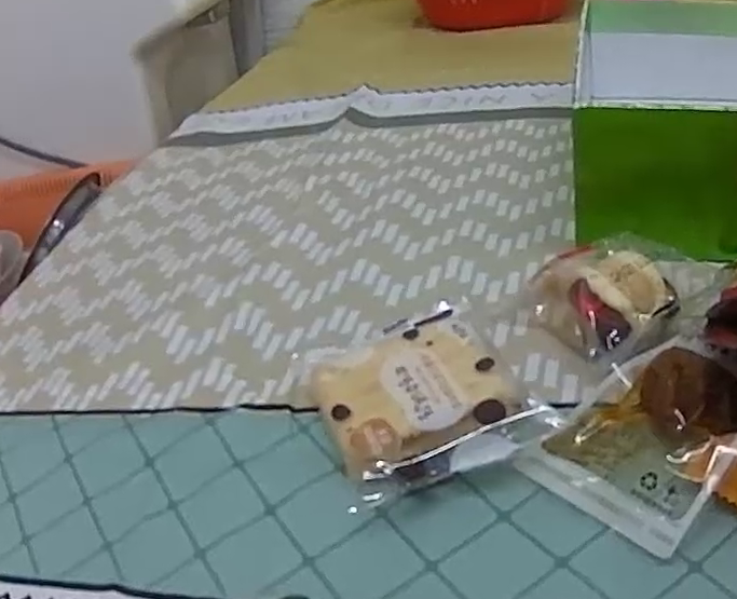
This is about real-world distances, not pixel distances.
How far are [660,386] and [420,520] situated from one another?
0.08m

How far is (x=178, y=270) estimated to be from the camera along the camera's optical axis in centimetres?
39.1

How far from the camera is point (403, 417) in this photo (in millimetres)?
247

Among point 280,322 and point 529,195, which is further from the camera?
point 529,195

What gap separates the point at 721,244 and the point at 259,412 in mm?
198

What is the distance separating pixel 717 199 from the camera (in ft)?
0.99

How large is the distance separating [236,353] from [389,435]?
0.10 meters

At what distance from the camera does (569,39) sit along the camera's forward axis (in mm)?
644

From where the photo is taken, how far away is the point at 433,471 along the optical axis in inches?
8.98

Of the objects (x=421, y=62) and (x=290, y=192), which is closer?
(x=290, y=192)

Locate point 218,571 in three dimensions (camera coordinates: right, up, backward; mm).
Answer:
(-47, -78, -228)

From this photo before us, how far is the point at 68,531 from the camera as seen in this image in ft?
0.83

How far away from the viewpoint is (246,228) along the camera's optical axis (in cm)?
41.9

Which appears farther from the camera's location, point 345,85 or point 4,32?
point 4,32

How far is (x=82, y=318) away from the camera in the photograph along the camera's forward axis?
0.37 m

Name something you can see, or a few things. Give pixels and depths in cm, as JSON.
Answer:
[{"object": "square biscuit pack", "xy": [413, 397], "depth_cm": 25.5}, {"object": "smaller pack", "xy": [608, 300], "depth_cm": 26.4}, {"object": "patterned tablecloth", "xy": [176, 257], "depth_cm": 40.6}]

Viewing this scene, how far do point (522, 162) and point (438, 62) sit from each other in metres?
0.23

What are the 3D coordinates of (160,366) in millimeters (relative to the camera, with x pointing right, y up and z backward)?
(-87, -25, -324)
